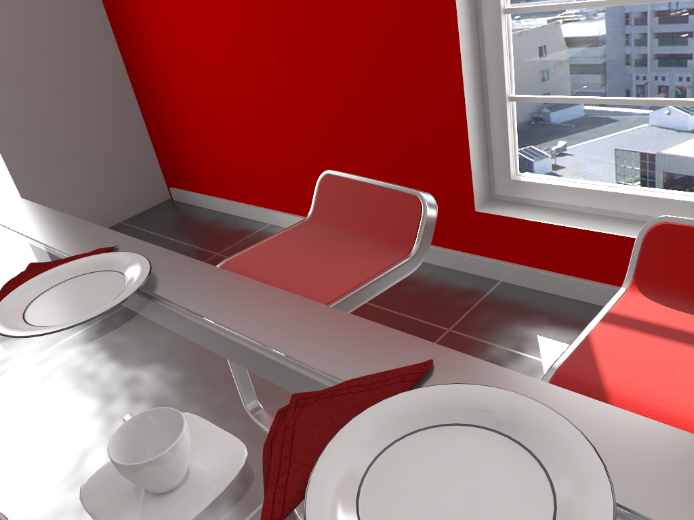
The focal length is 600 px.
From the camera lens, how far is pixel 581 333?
0.98m

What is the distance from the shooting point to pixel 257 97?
10.0ft

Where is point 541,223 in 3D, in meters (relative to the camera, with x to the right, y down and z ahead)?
(0.74, -0.14, 2.28)

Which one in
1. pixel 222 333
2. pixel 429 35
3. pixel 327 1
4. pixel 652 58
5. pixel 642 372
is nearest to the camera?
pixel 222 333

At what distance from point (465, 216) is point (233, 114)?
1480 mm

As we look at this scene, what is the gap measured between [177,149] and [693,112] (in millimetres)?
2949

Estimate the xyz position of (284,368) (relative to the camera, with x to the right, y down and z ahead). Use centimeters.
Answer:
(-6, 11, 61)

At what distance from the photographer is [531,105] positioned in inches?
87.1

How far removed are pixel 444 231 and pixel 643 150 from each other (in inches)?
34.2

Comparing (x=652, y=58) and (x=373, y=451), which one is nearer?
(x=373, y=451)

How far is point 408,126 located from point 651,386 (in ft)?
5.93

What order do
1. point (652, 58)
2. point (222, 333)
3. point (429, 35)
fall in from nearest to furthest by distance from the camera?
point (222, 333) < point (652, 58) < point (429, 35)

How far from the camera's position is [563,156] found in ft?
7.28

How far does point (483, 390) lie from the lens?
51cm

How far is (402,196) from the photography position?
1.35 meters

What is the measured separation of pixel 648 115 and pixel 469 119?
0.62 m

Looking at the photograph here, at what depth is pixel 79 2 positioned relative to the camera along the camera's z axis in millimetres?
3539

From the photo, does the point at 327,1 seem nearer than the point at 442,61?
No

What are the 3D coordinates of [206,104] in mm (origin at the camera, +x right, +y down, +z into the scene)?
(-796, -880, 3401)

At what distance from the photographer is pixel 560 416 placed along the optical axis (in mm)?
467

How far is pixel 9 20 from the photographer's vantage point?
3295 mm

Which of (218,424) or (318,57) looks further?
(318,57)

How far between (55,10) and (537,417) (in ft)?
12.6
